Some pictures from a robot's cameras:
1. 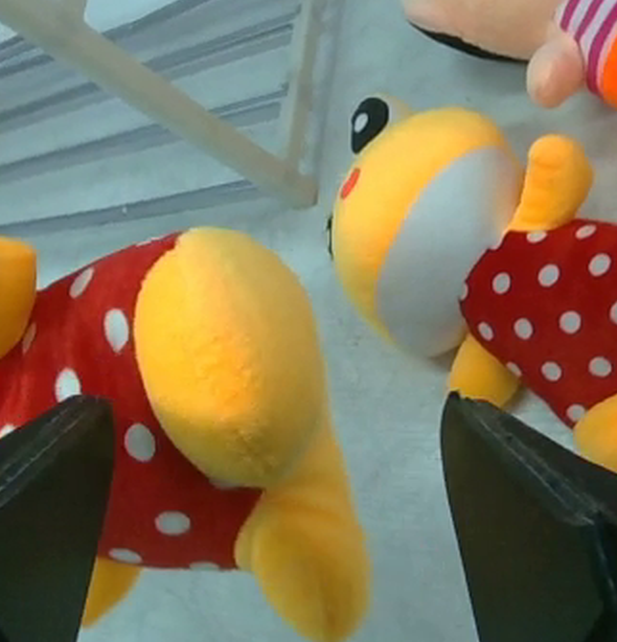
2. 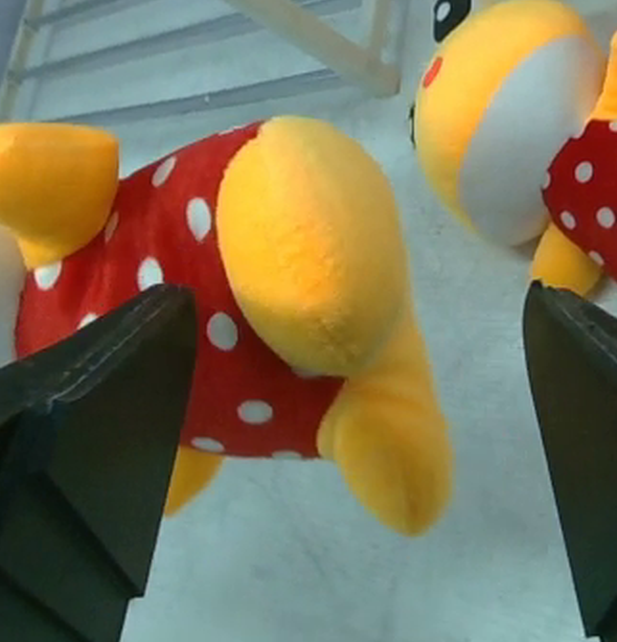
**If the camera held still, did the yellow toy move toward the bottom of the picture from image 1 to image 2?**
No

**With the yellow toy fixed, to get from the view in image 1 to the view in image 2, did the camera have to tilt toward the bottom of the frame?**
Yes

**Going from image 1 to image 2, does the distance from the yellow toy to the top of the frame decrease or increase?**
Decrease

